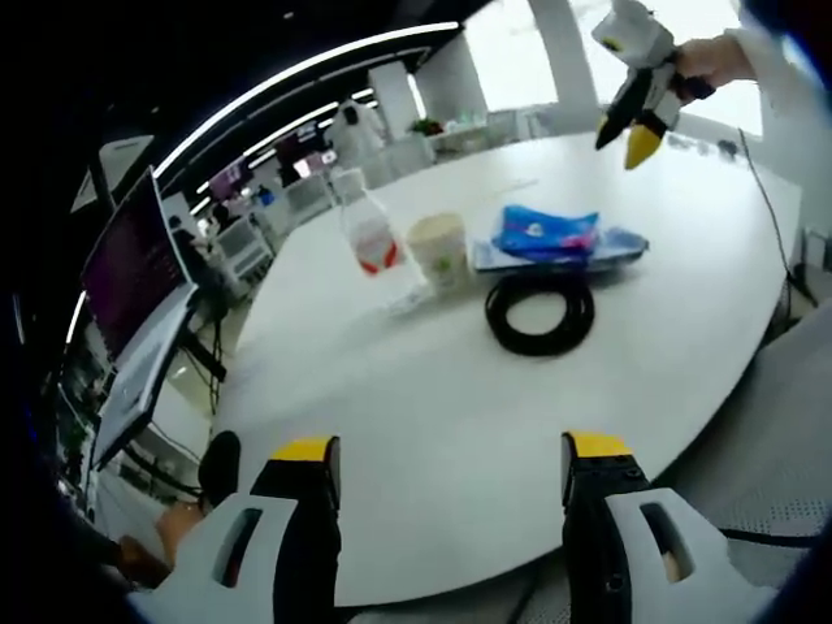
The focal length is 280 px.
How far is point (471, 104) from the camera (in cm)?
376.1
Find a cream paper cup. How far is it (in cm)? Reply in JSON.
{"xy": [437, 237], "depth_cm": 28.3}
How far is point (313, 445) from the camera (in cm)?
9.4
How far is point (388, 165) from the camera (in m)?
1.277
